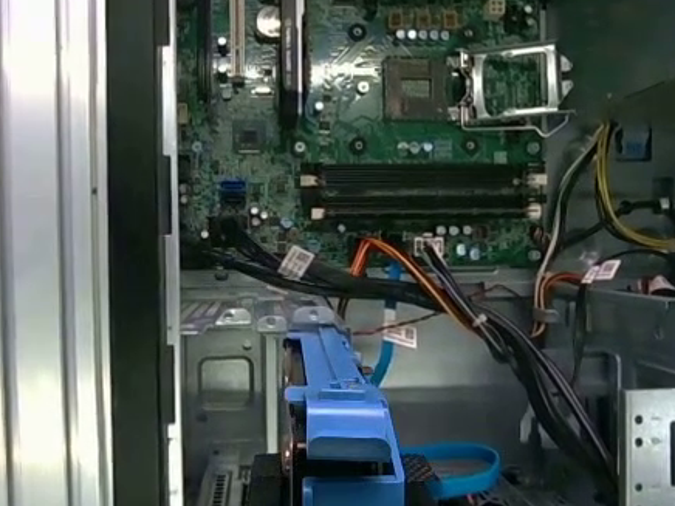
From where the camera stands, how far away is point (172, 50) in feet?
0.801

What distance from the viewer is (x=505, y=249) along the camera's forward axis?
421 millimetres

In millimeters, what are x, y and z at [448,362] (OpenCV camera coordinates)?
(76, 77, 435)

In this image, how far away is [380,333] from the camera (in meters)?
0.364

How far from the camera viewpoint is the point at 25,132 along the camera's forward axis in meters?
0.396

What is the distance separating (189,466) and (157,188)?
0.239 meters

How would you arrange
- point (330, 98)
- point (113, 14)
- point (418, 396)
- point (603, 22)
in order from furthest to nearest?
point (418, 396), point (330, 98), point (603, 22), point (113, 14)

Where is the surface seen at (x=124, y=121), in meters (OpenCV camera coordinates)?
(-0.083, -0.052, 0.235)

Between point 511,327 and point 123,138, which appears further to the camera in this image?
point 511,327

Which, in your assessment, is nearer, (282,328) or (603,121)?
(282,328)

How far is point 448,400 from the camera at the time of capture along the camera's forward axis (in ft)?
1.427

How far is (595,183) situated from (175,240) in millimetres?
286

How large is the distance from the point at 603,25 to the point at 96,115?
0.321 m

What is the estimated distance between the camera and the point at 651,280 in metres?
0.376

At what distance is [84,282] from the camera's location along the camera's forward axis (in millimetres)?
402

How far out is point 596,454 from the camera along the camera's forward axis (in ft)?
1.032

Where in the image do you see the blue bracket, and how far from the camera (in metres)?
(346, 434), 0.128 metres

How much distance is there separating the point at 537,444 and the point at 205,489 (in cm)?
23.1
